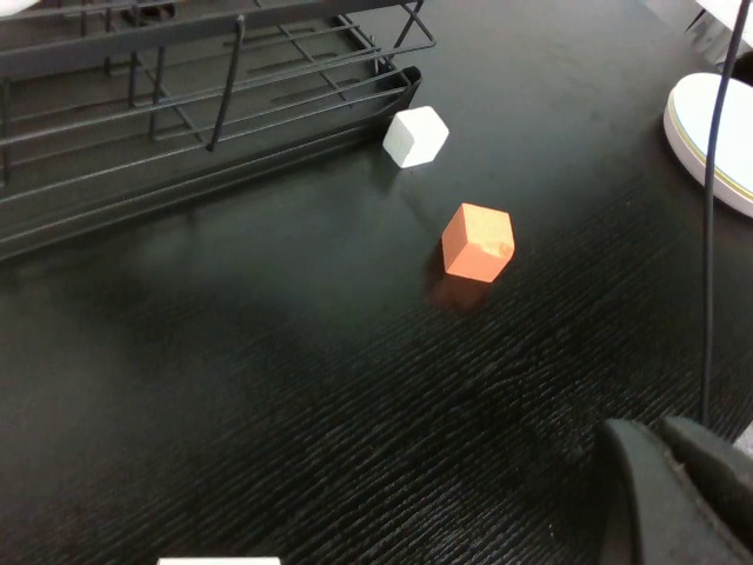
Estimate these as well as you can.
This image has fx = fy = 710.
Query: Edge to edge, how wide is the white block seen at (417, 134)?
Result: Close to 4.8 cm.
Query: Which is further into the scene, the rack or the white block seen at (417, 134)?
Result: The white block, it's more distant.
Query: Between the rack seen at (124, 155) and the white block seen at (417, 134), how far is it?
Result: Looks like 21.0 cm.
